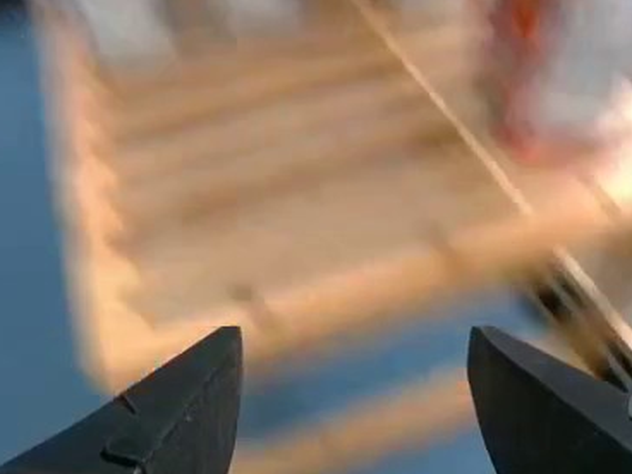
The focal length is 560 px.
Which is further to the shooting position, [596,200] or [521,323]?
[521,323]

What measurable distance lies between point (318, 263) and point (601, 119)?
126 millimetres

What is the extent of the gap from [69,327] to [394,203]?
0.923ft

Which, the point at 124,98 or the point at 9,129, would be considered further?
the point at 9,129

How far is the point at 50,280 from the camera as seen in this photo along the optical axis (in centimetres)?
43.5

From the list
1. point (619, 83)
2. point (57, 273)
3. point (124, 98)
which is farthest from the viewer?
point (57, 273)

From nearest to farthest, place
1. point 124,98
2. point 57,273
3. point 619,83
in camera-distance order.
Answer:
point 619,83 → point 124,98 → point 57,273

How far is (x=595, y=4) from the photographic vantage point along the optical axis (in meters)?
0.187

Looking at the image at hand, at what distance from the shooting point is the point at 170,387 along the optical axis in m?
0.077

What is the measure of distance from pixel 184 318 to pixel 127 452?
0.503ft

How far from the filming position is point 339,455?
33.1cm

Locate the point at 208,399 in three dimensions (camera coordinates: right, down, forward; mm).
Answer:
(-16, 24, 81)

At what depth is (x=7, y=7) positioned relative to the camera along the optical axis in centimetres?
65.2

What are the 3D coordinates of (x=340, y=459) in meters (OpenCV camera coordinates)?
(0.015, 0.134, 0.329)

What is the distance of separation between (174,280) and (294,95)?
0.122 meters

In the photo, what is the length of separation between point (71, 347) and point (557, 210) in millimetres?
334

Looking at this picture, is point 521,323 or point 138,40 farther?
point 521,323

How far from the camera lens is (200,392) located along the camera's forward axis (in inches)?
3.02

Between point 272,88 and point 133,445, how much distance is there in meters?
0.254

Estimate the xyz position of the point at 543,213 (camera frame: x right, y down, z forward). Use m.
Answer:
(0.092, -0.009, 0.226)

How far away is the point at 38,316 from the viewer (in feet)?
1.355

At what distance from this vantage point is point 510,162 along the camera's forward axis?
24.9cm

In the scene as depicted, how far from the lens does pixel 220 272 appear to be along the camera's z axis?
0.226m
